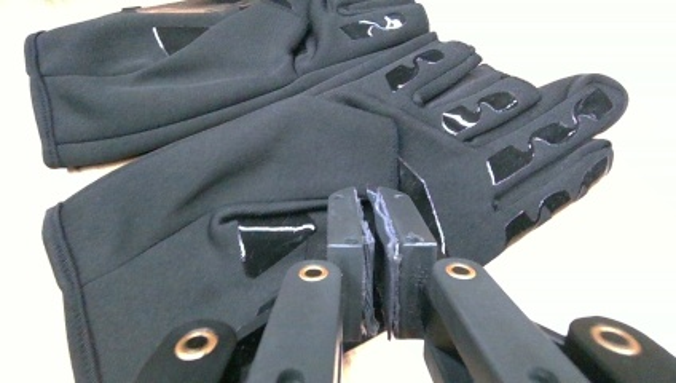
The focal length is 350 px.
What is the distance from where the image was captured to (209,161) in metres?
0.139

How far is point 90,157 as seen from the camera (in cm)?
15.3

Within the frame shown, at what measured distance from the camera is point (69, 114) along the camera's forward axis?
16.1 cm

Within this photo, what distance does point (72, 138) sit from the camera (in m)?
0.156
